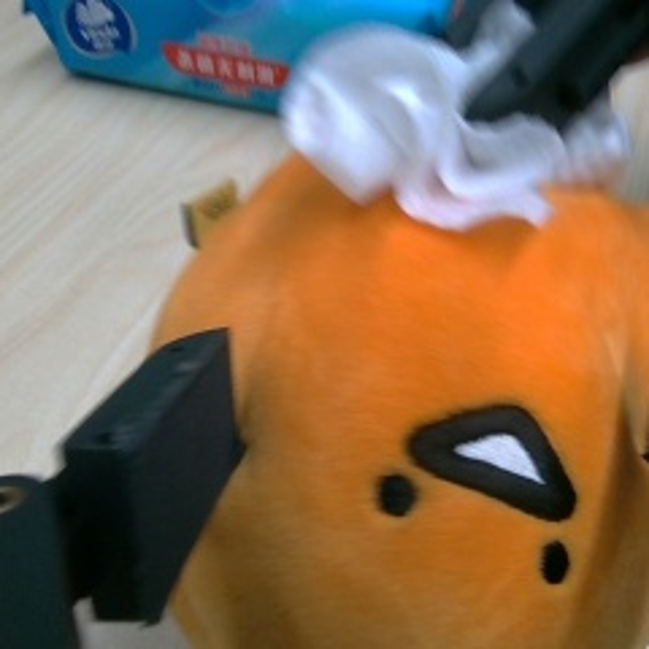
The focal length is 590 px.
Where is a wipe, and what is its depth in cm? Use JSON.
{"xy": [382, 85], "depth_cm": 9.7}
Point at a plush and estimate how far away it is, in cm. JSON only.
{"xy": [450, 515], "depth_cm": 8.7}
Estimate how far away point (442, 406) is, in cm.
8.8
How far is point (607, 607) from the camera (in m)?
0.088
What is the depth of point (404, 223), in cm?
10.8
